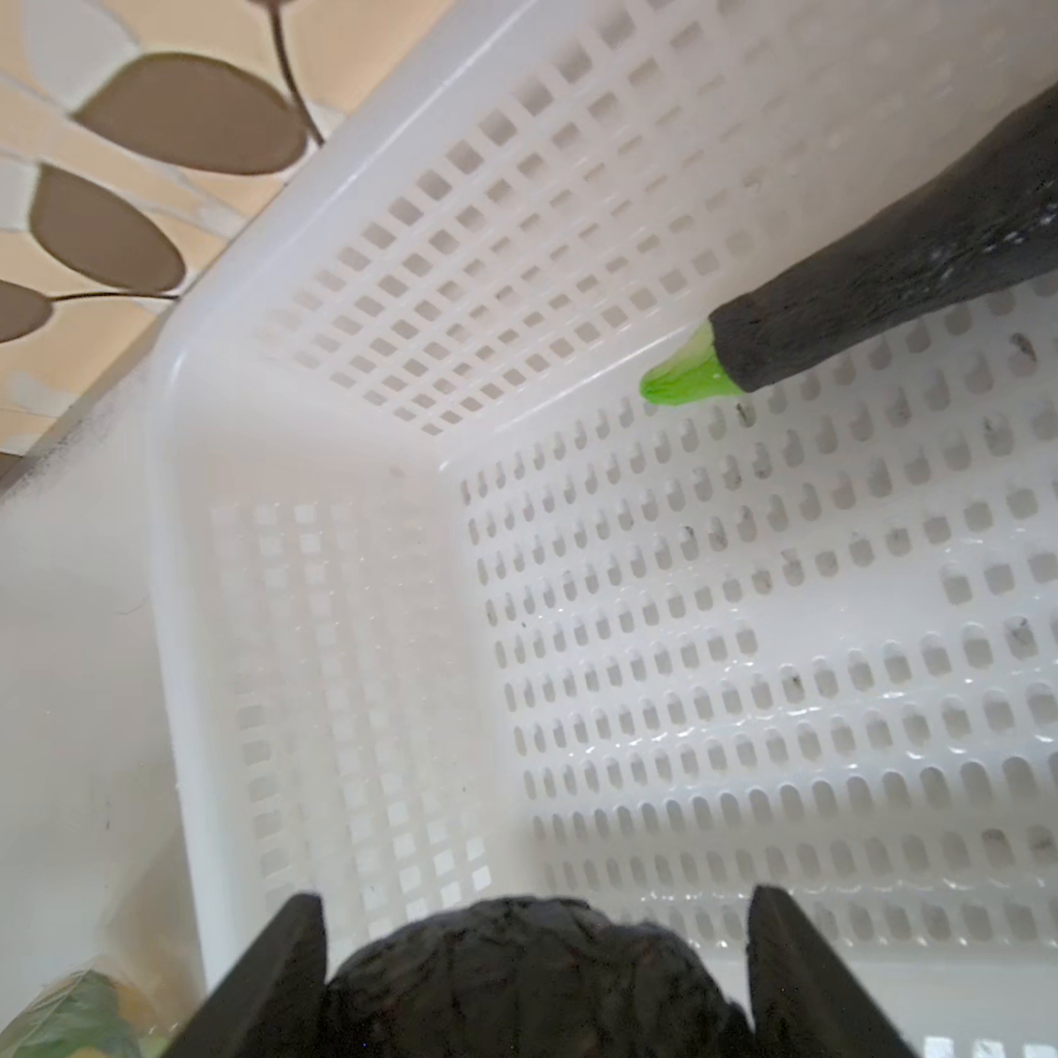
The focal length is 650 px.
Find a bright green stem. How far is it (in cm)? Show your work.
Location: (689, 379)
Opposite edges: (644, 397), (718, 360)
Size in pixels = sqrt((718 - 644)^2 + (397 - 360)^2) = 83 px
Actual size ≈ 2.2 cm
Distance = focal length * actual size / size in pixels = 650 * 2.2 / 83 = 17.2 cm
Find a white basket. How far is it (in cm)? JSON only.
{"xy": [965, 636], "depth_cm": 17.0}
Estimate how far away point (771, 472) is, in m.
0.20
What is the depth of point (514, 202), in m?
0.17
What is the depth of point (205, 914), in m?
0.19
